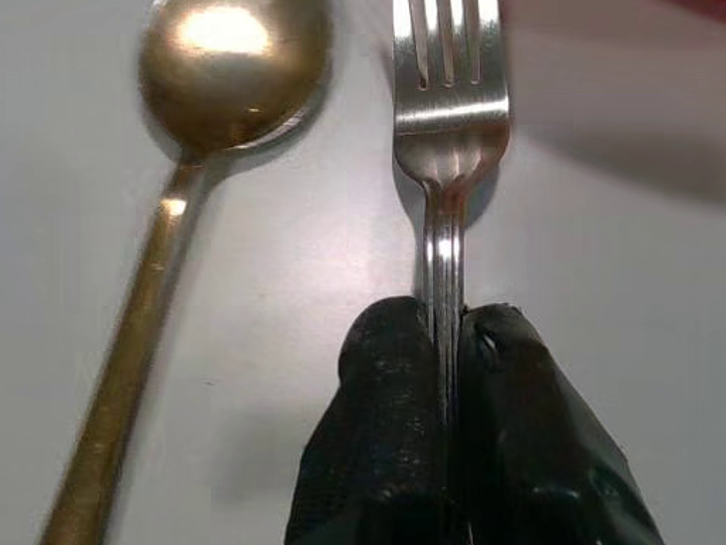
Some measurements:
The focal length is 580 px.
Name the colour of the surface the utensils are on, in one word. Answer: White
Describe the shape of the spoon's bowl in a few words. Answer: Round and shallow
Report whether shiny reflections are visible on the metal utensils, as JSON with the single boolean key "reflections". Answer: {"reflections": true}
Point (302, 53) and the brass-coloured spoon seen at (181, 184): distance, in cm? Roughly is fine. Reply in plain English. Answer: Between point (302, 53) and the brass-coloured spoon seen at (181, 184), the distance is 4 cm.
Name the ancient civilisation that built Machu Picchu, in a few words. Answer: The Inca civilisation
